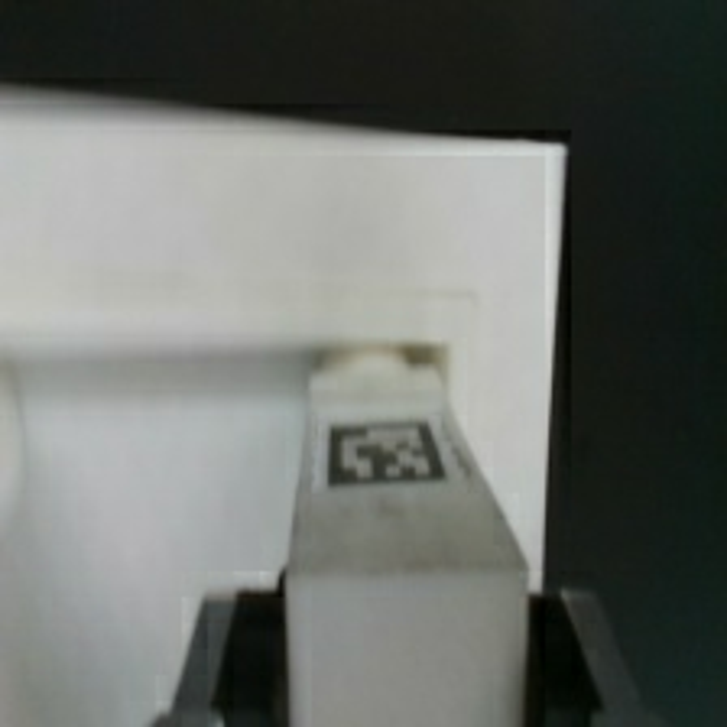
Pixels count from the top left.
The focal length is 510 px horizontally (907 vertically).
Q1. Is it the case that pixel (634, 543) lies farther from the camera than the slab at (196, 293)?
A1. yes

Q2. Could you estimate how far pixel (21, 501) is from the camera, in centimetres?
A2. 15.3 cm

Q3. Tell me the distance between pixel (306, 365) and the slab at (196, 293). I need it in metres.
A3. 0.040 m

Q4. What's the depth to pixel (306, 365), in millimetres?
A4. 155 mm

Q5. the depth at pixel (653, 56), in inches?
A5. 6.0 in

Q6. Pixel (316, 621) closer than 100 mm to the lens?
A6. yes

